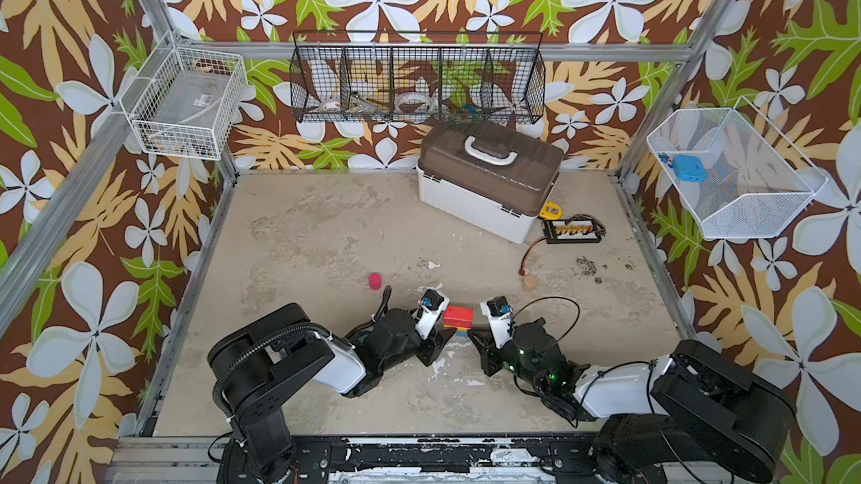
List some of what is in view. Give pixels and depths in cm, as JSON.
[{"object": "white toolbox brown lid", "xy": [493, 178], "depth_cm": 96.4}, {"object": "red black power cable", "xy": [521, 271], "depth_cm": 100.9}, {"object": "black wire basket", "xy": [344, 76], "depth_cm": 98.0}, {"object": "yellow tape measure", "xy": [551, 210], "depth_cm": 111.2}, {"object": "black base rail", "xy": [569, 460], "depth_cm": 75.5}, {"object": "blue object in basket", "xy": [689, 168], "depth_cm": 87.2}]
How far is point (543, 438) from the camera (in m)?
0.79
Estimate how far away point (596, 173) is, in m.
1.26
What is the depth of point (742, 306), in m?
0.82
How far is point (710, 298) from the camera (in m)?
0.92
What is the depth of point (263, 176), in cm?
124.4
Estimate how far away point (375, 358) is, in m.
0.71
